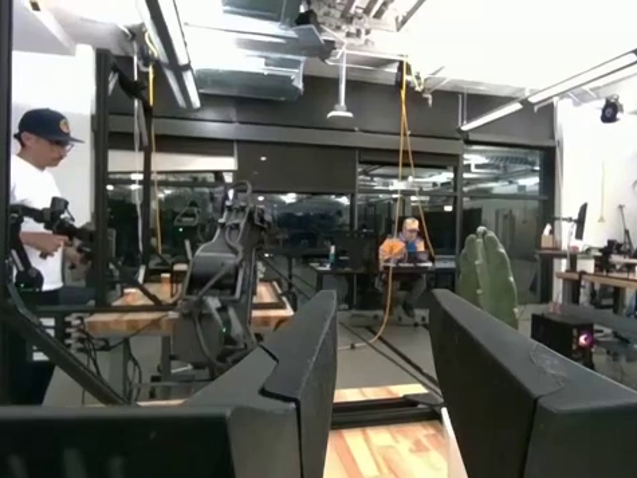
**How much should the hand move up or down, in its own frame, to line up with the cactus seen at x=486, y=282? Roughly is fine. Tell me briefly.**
It's 16 centimetres down in the gripper's frame.

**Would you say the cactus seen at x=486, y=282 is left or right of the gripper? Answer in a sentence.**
To bring the tool in line with the cactus seen at x=486, y=282, nudge it right.

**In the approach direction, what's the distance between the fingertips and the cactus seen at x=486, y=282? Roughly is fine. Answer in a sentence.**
The cactus seen at x=486, y=282 lies ahead of the gripper tips, along the gripper axis, by 33 centimetres.

